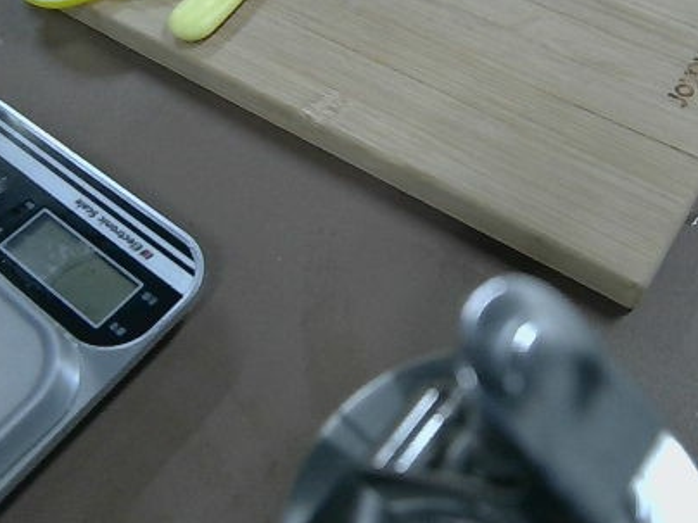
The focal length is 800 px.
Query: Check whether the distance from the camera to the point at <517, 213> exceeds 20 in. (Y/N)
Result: N
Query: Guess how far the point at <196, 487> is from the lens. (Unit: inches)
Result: 10.5 in
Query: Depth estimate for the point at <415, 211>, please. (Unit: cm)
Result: 31.4 cm
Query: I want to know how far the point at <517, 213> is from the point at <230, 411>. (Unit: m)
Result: 0.124 m
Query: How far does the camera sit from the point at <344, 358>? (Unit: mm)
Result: 285 mm
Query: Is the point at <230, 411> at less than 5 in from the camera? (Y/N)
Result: N
